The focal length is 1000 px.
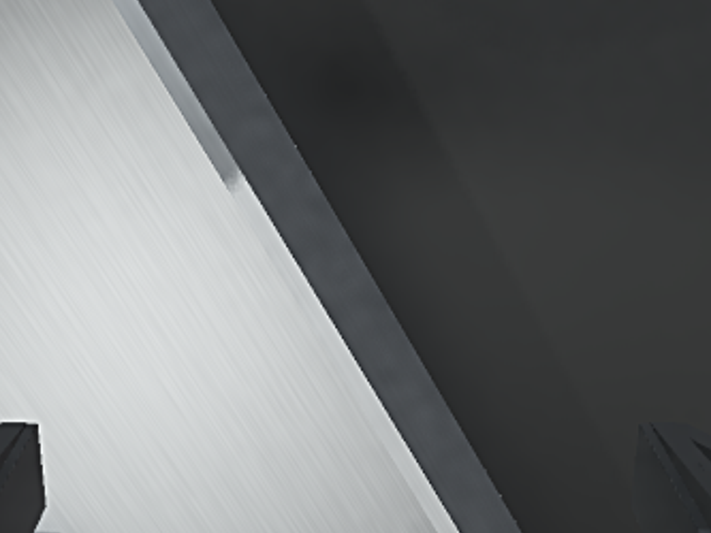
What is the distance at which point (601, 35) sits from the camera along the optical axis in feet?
0.78

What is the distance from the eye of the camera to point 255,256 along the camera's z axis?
251 mm

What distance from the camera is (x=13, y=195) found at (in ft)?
0.80

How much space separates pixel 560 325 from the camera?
0.26 metres

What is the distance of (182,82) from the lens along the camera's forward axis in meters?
0.16

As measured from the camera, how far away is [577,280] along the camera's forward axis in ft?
0.85

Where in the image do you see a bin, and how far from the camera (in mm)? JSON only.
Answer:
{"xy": [48, 267], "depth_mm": 250}

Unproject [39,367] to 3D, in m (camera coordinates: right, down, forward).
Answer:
(-0.082, 0.026, 0.259)

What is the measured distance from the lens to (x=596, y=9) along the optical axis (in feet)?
0.77

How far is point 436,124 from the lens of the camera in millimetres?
244
